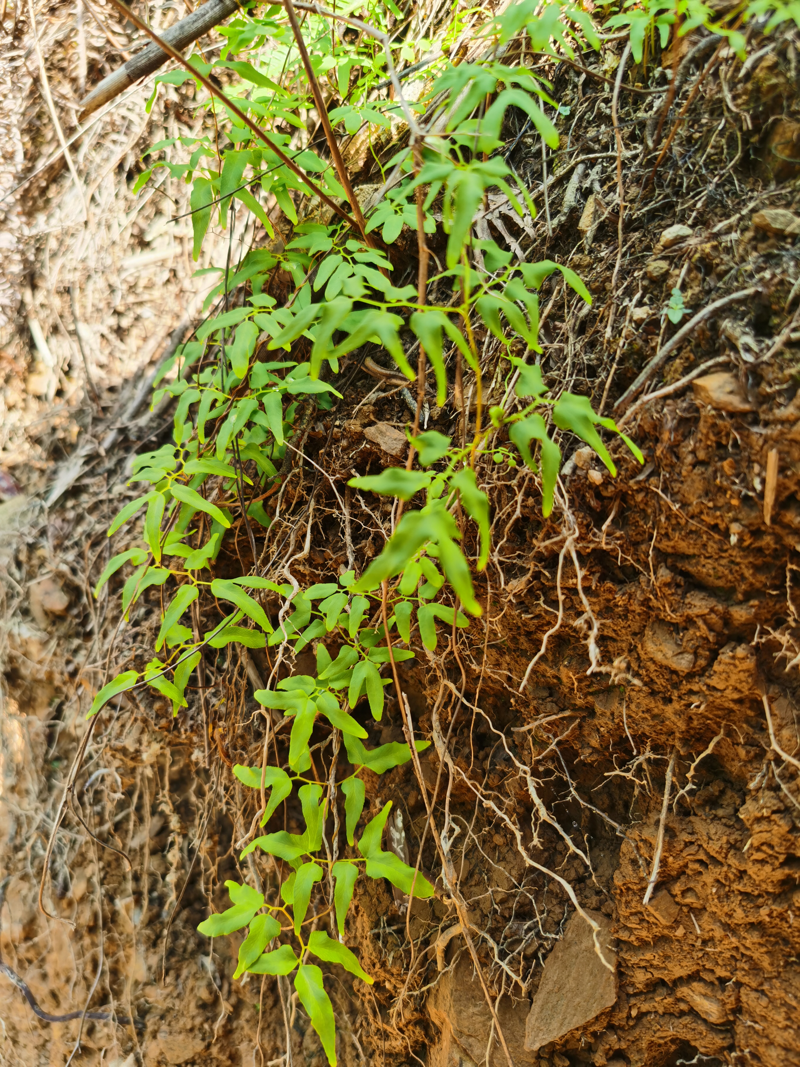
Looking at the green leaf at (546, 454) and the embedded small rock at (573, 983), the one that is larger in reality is the embedded small rock.
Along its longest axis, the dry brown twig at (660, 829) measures 3.1 inches.
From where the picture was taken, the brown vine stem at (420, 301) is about 14.0 inches away.
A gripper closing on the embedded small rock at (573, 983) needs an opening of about 1.6 inches.
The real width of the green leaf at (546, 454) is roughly 0.6 inches.
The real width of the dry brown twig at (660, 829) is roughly 0.1 inches.
